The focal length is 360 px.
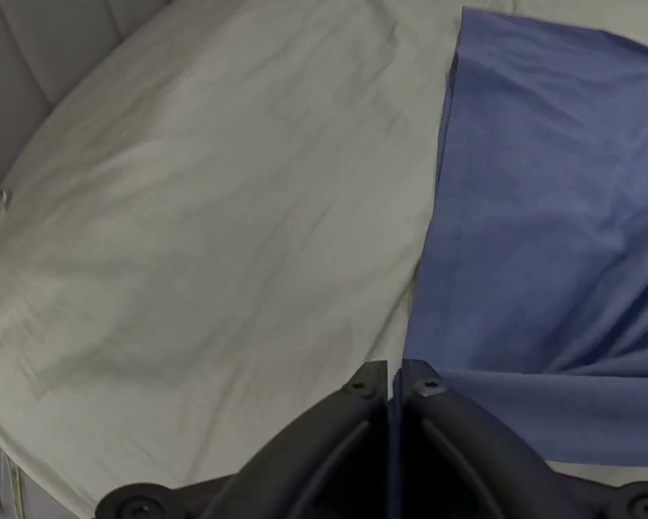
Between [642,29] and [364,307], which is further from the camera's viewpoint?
[642,29]

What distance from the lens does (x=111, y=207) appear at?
0.865 feet

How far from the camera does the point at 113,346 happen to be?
20.4 cm

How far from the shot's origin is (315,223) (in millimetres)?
225

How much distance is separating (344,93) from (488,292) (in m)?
0.202

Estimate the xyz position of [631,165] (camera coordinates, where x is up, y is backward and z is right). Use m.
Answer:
(0.065, -0.197, 0.226)

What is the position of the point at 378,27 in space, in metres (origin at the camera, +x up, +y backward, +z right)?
(0.246, -0.333, 0.050)

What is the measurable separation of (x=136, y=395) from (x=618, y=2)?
750mm

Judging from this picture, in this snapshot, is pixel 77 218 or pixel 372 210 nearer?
pixel 372 210

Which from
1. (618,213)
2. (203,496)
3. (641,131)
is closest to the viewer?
(203,496)

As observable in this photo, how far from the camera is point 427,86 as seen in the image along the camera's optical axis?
0.272 meters

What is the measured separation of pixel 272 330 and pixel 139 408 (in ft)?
0.303

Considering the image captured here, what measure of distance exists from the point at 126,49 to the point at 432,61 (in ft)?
1.452

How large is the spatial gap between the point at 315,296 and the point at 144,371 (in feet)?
0.366

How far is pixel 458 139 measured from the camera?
0.777 feet

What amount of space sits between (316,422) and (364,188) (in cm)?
17.6

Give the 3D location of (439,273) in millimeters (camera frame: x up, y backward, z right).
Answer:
(-9, -194, 63)

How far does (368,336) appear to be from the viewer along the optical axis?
18.7 centimetres

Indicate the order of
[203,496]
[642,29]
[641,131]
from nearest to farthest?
1. [203,496]
2. [641,131]
3. [642,29]

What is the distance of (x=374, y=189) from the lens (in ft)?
0.754

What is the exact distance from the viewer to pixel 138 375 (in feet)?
0.636

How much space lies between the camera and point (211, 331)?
7.98 inches
